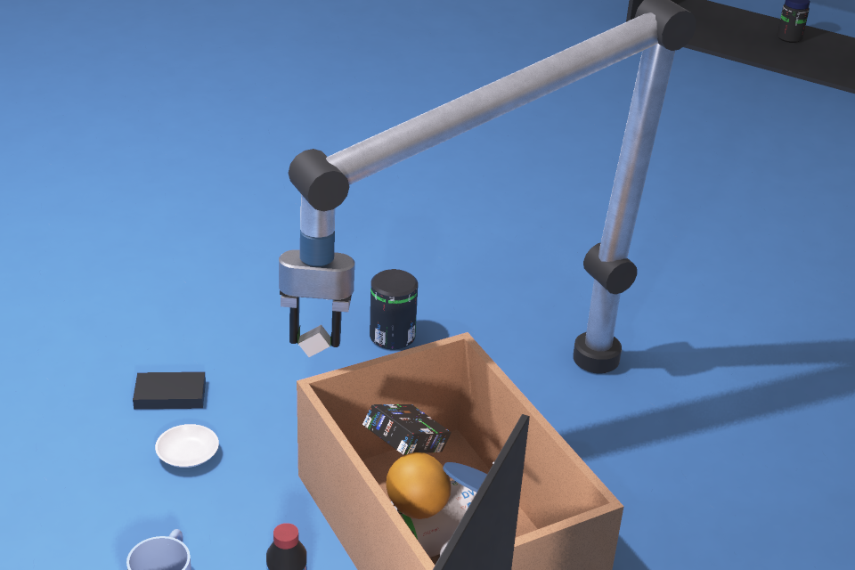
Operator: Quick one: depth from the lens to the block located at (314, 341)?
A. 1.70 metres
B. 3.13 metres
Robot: A
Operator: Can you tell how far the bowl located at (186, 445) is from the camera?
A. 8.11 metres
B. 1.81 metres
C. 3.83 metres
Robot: B
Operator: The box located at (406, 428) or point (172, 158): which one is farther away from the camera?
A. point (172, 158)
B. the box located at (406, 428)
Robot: A
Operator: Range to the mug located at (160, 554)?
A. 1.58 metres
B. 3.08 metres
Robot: A
